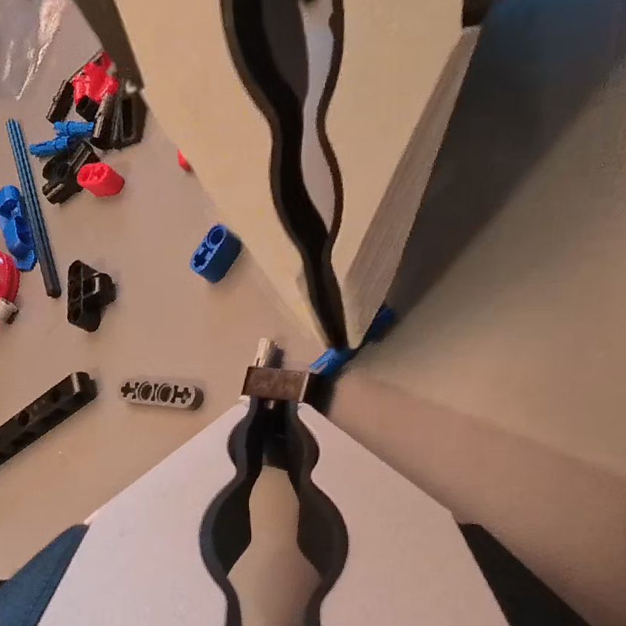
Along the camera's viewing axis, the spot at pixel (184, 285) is 7.5 inches out.
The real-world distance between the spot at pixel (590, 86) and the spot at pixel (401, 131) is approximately 2.5 inches.
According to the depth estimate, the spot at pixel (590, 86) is 6.0 inches from the camera.
